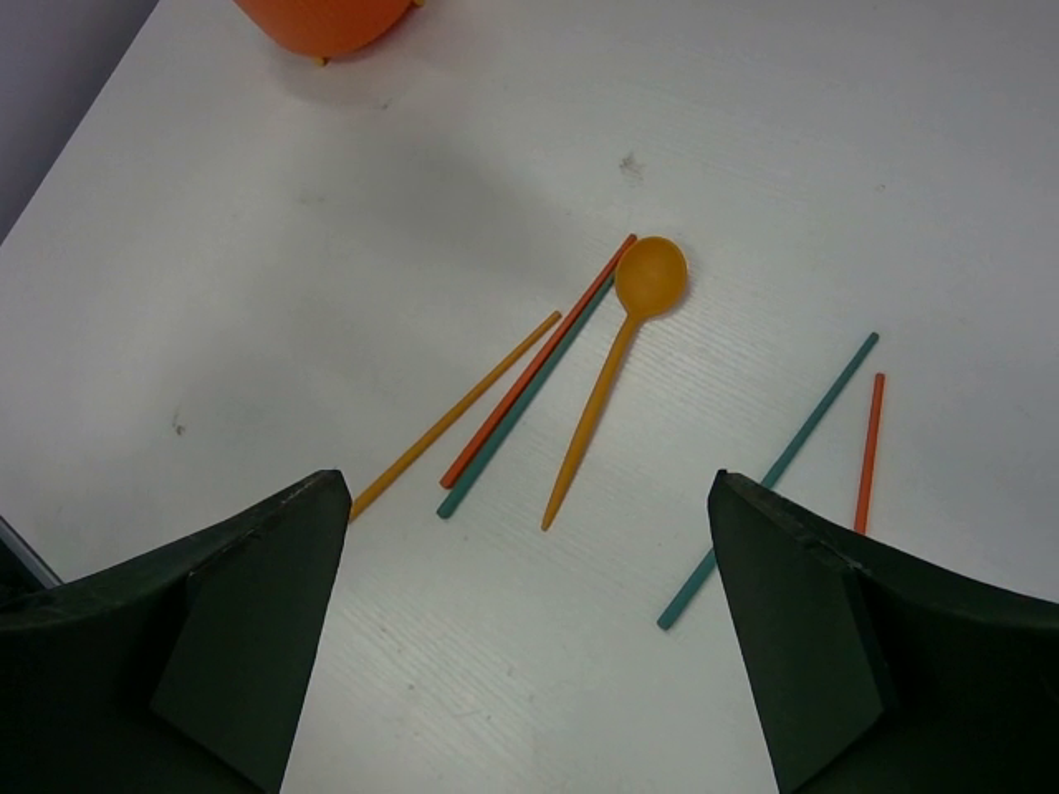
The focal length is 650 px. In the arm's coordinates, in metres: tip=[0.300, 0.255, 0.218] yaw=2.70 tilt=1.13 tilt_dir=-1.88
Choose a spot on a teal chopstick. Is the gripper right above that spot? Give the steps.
Teal chopstick: pixel (700, 574)
Where the gripper would land: (644, 532)
Error right in the picture ~ 0.028 m
Error up in the picture ~ -0.022 m
Picture right, in the arm's axes = (cos(yaw), sin(yaw)) = (cos(2.70), sin(2.70)) = (-0.904, 0.427)
Picture up, in the arm's axes = (-sin(yaw), cos(yaw)) = (-0.427, -0.904)
Move = error right * picture right + error up * picture up = 0.028 * (-0.904, 0.427) + (-0.022) * (-0.427, -0.904) = (-0.016, 0.032) m
Goal = tip + move = (0.300, 0.255) + (-0.016, 0.032) = (0.284, 0.287) m
Length of the move = sqrt((-0.016)**2 + 0.032**2) = 0.036 m
Lined up (within 0.02 m)? 0.036 >= 0.02, so no
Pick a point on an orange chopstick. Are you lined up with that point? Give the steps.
Orange chopstick: pixel (517, 389)
Where the gripper would land: (644, 532)
Error right in the picture ~ -0.069 m
Error up in the picture ~ 0.083 m
Picture right, in the arm's axes = (cos(yaw), sin(yaw)) = (cos(2.70), sin(2.70)) = (-0.904, 0.427)
Picture up, in the arm's axes = (-sin(yaw), cos(yaw)) = (-0.427, -0.904)
Move = error right * picture right + error up * picture up = -0.069 * (-0.904, 0.427) + 0.083 * (-0.427, -0.904) = (0.027, -0.104) m
Goal = tip + move = (0.300, 0.255) + (0.027, -0.104) = (0.327, 0.151) m
Length of the move = sqrt(0.027**2 + (-0.104)**2) = 0.107 m
Lined up (within 0.02 m)? 0.107 >= 0.02, so no
